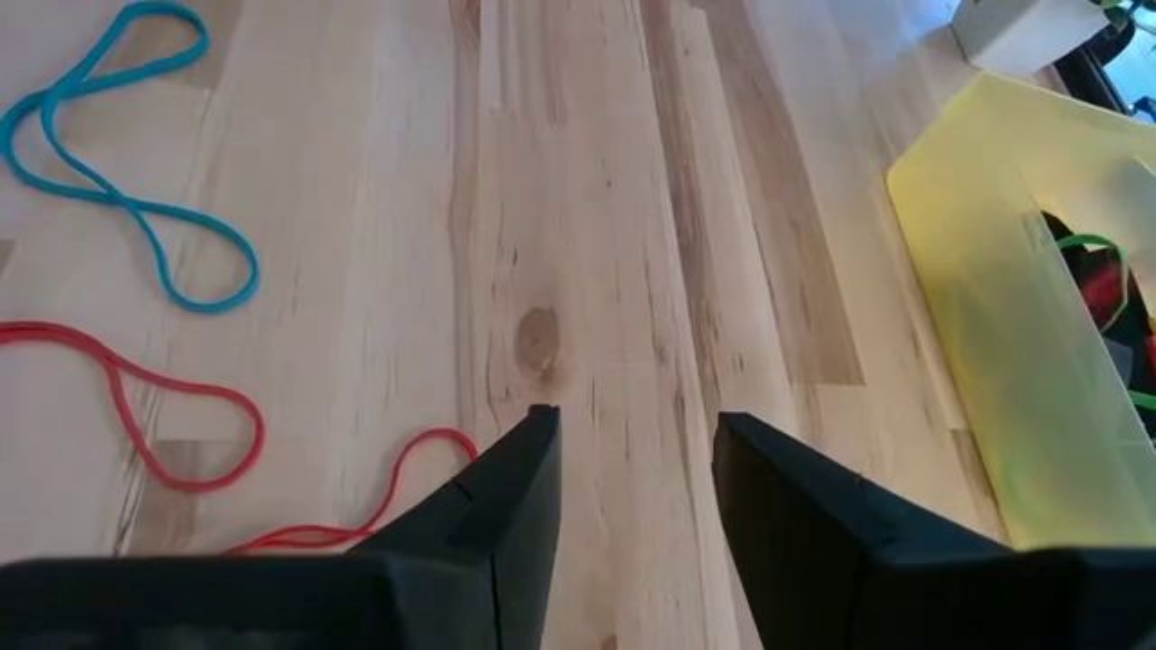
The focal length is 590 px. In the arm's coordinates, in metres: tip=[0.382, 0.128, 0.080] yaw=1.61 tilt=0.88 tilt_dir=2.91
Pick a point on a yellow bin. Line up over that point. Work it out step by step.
Yellow bin: at (1037, 163)
Where the gripper would land: (538, 510)
Gap right in the picture ≈ 0.291 m
Gap up in the picture ≈ 0.212 m
Picture right, in the arm's axes = (cos(yaw), sin(yaw)) = (cos(1.61), sin(1.61)) = (-0.039, 0.999)
Picture up, in the arm's axes = (-sin(yaw), cos(yaw)) = (-0.999, -0.039)
Move = gap right × picture right + gap up × picture up = 0.291 × (-0.039, 0.999) + 0.212 × (-0.999, -0.039) = (-0.223, 0.282) m
Target = tip + move = (0.382, 0.128) + (-0.223, 0.282) = (0.159, 0.410) m
Distance to move = √((-0.223)² + 0.282²) = 0.360 m
Lined up already (within 0.02 m)? 0.360 ≥ 0.02, so no
